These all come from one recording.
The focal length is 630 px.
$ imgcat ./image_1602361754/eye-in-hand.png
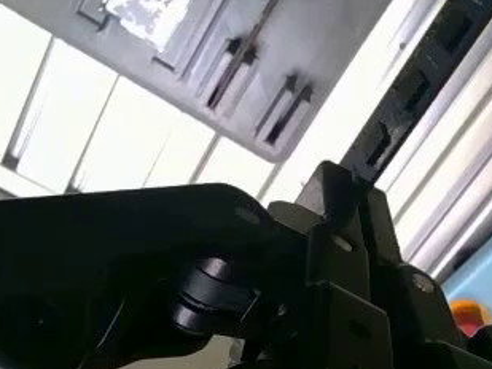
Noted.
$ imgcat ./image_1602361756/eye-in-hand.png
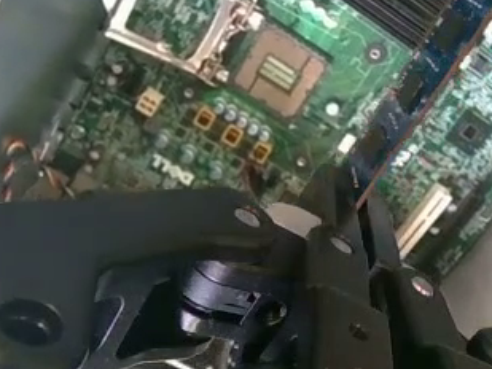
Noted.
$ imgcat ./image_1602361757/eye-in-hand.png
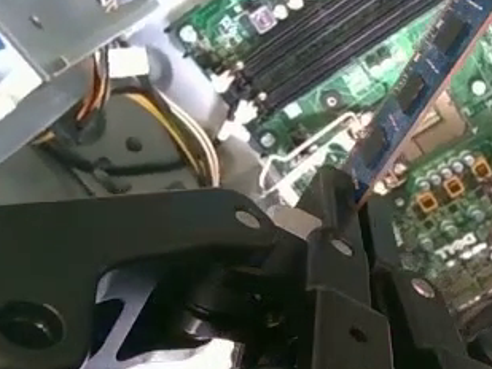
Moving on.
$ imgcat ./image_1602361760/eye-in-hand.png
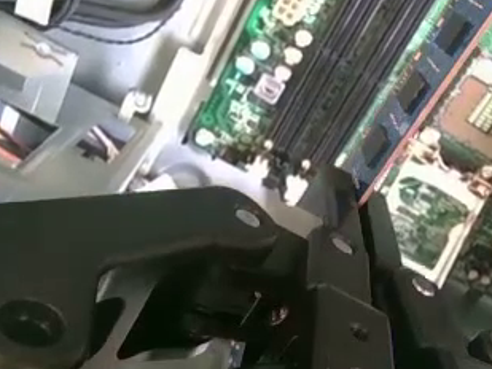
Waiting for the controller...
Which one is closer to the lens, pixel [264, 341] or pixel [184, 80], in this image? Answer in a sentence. The nearer one is pixel [264, 341].
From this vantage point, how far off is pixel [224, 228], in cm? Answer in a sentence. That's 10.7 cm.
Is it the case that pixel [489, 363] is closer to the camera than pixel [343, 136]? yes
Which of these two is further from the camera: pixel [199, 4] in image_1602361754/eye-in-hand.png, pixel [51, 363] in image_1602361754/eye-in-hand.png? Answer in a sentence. Pixel [199, 4] in image_1602361754/eye-in-hand.png is farther.
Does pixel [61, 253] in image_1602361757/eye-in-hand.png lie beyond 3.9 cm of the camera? yes
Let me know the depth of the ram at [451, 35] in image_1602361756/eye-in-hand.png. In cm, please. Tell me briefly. Looks like 14.2 cm.
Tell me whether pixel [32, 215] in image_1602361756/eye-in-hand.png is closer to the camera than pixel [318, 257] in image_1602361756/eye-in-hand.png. yes
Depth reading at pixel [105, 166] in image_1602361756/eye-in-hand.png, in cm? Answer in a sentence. I'd estimate 38.5 cm.
